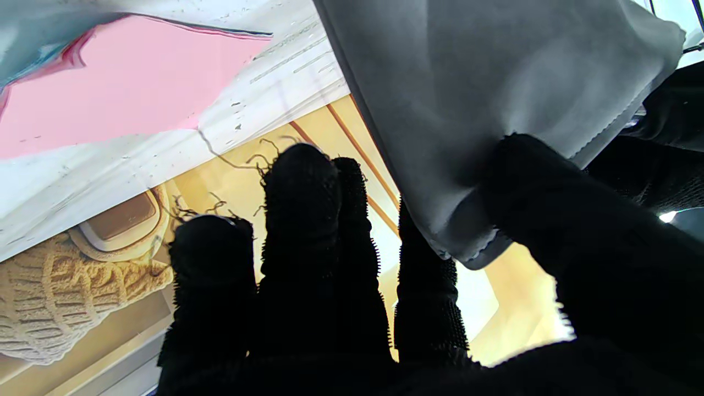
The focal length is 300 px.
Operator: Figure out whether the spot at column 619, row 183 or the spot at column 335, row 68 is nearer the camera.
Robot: the spot at column 619, row 183
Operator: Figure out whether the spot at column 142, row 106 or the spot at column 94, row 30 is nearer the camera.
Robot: the spot at column 94, row 30
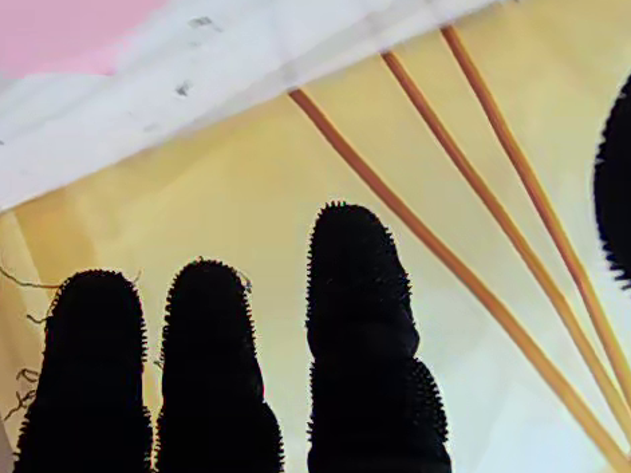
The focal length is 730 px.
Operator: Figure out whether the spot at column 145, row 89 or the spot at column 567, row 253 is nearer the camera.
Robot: the spot at column 145, row 89
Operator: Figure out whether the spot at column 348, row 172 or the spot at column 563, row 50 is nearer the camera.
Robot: the spot at column 348, row 172
